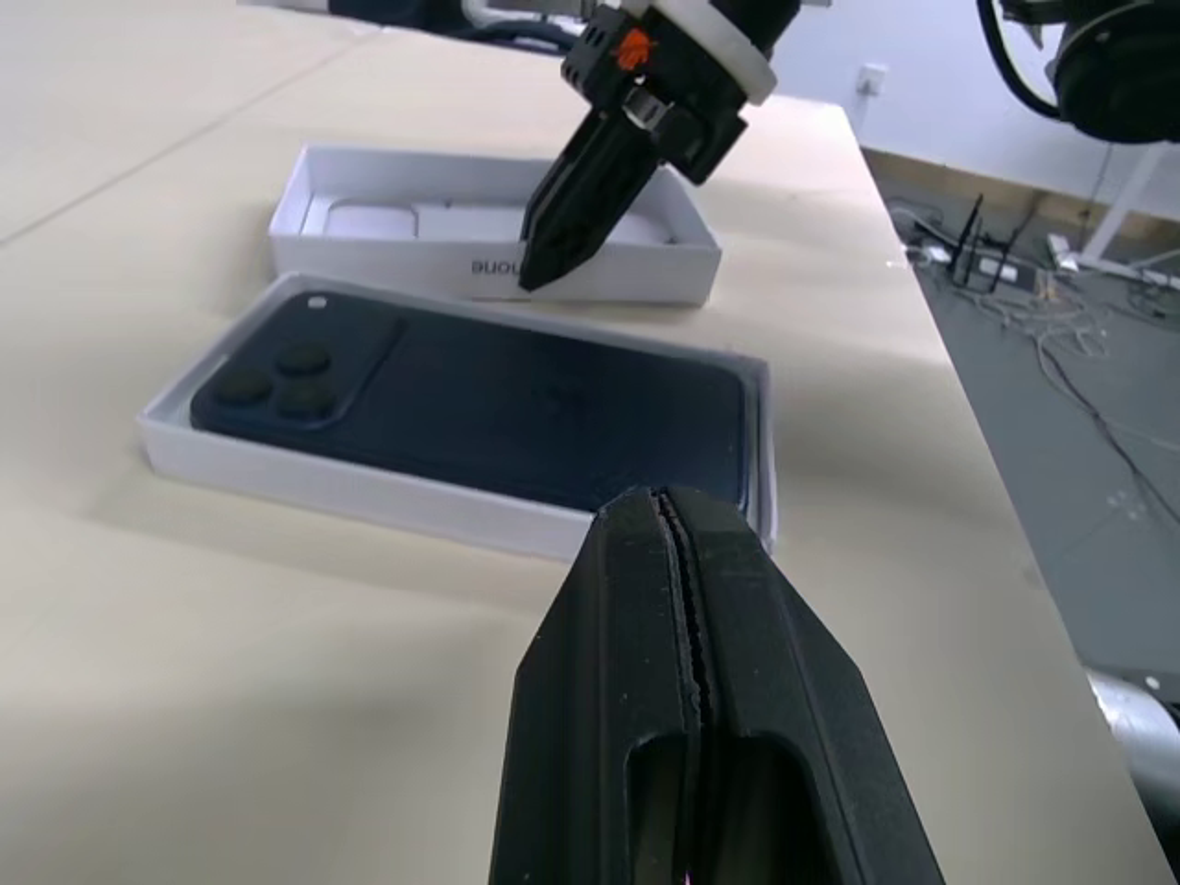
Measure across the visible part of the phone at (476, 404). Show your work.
Physical size ≈ 15.6 cm
Opposite edges: (229, 358), (747, 455)
Size in the image = √((747 − 229)² + (455 − 358)²) = 527 px
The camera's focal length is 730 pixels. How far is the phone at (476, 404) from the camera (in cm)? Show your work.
Depth = focal length × physical size / size in the image = 730 × 15.6 / 527 = 21.6 cm
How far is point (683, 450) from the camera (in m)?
0.21
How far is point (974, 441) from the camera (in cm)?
27.2
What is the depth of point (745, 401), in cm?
23.7
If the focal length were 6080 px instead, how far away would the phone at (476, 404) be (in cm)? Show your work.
Depth = focal length × physical size / size in the image = 6080 × 15.6 / 527 = 180.0 cm
